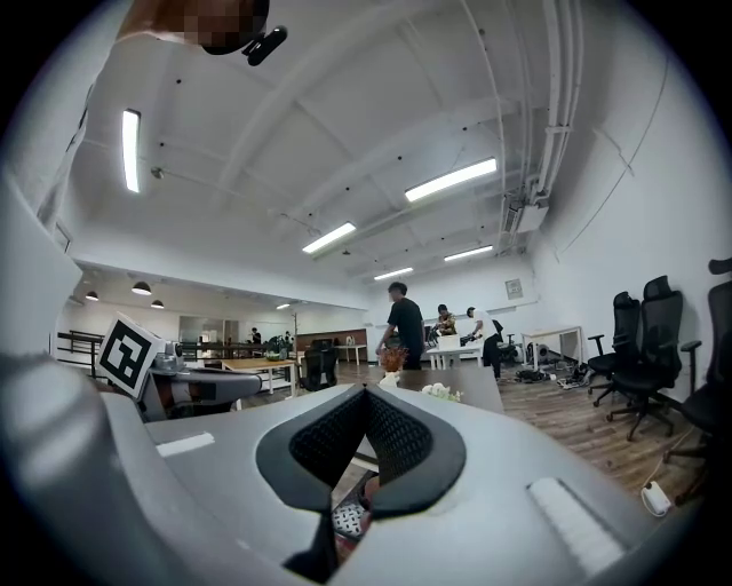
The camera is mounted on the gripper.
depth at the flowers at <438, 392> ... 60 cm
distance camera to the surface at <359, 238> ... 385 cm
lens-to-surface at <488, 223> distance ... 347 cm
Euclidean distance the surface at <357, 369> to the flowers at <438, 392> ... 511 cm
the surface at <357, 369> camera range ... 530 cm
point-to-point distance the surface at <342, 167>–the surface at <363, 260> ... 302 cm
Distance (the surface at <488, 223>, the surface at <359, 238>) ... 316 cm
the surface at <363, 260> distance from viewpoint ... 522 cm
